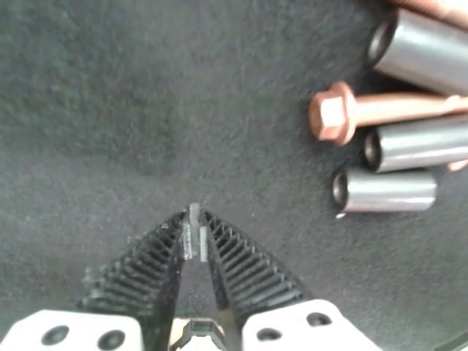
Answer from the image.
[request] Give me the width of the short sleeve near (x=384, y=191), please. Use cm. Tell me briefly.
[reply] The real-world width of the short sleeve near (x=384, y=191) is close to 1.4 centimetres.
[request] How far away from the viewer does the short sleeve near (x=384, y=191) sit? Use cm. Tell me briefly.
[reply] The range from the camera to the short sleeve near (x=384, y=191) is 12.0 centimetres.
